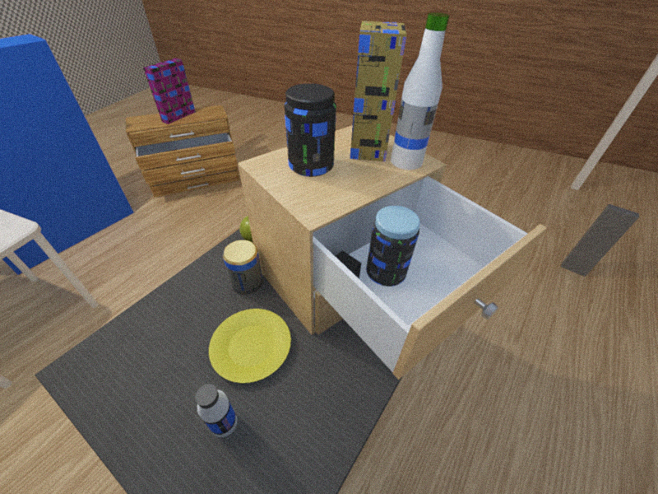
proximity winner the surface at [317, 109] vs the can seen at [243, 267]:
The surface at [317, 109].
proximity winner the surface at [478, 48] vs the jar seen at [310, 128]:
The jar seen at [310, 128].
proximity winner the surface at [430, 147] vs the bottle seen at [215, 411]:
The bottle seen at [215, 411].
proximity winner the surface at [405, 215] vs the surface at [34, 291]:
The surface at [405, 215].
